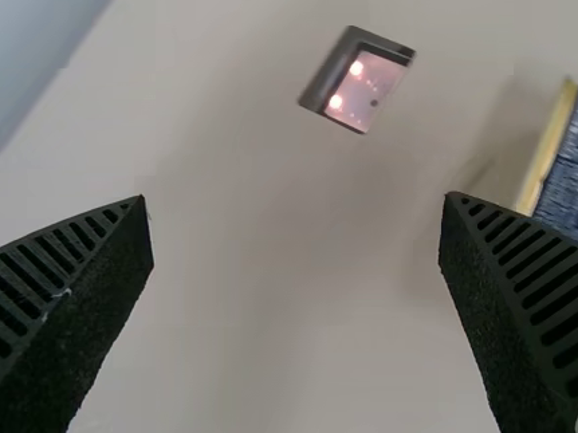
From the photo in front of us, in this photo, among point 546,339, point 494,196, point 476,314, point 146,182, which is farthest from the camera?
point 146,182

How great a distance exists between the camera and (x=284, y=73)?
1.141 feet

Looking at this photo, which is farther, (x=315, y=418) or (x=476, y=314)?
(x=315, y=418)

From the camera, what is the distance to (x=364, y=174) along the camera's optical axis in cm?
30.7

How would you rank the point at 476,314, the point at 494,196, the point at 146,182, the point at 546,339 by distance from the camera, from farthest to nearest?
the point at 146,182, the point at 494,196, the point at 476,314, the point at 546,339

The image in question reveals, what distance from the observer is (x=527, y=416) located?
0.262 ft

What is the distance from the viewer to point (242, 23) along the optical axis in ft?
1.222

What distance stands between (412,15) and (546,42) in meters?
0.084

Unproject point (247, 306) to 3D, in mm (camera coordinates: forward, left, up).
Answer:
(309, 24, -52)

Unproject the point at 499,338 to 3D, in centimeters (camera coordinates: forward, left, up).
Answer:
(9.3, -3.9, -2.2)

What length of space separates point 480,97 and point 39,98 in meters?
0.334

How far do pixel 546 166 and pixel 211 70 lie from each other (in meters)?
0.238

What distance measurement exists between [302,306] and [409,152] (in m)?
0.108

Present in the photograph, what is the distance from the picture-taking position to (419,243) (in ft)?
0.928

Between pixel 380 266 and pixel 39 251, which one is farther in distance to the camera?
pixel 380 266

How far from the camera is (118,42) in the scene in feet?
1.345

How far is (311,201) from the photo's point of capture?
0.314 meters

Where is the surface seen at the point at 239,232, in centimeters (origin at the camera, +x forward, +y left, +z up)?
(32.5, 3.0, -1.0)

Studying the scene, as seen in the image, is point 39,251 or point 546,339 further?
point 39,251

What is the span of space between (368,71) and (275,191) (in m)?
0.095

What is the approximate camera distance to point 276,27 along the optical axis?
14.21 inches

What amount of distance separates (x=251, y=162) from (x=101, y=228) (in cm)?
22.3

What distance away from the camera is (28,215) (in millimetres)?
389
